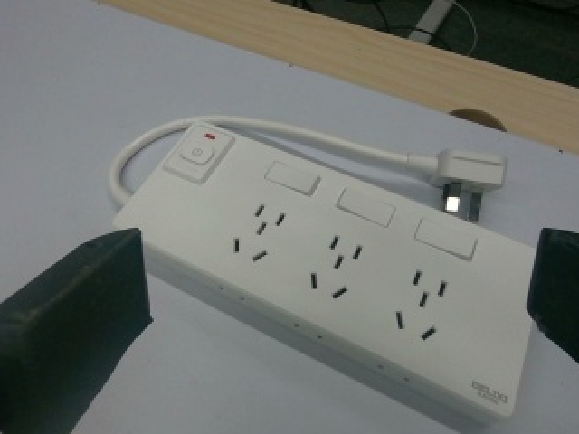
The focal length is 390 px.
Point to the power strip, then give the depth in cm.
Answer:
(324, 272), 19.3 cm

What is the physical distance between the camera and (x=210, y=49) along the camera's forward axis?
324 millimetres

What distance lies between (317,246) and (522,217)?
128 mm

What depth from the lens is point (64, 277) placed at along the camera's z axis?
2.67 inches

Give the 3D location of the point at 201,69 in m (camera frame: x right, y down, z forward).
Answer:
(-0.069, -0.116, 0.312)

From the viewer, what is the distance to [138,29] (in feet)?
1.124

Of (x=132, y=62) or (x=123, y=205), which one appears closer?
(x=123, y=205)

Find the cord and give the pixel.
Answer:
(279,131)

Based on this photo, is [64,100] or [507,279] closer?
[507,279]

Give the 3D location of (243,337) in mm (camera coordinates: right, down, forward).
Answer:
(-24, 62, 205)

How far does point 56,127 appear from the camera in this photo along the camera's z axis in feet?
0.946

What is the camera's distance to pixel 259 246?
20.2 centimetres

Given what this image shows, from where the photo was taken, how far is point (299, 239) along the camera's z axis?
8.00 inches

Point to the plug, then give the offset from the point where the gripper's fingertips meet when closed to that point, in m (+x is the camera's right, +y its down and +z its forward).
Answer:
(462,172), offset (0.082, -0.030, 0.097)

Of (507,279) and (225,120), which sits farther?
(225,120)

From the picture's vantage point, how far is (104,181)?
0.261m

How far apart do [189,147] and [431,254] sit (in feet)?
0.489

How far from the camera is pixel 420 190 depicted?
0.243 metres

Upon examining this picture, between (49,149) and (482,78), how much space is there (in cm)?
33.7

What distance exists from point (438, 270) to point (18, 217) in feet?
0.823
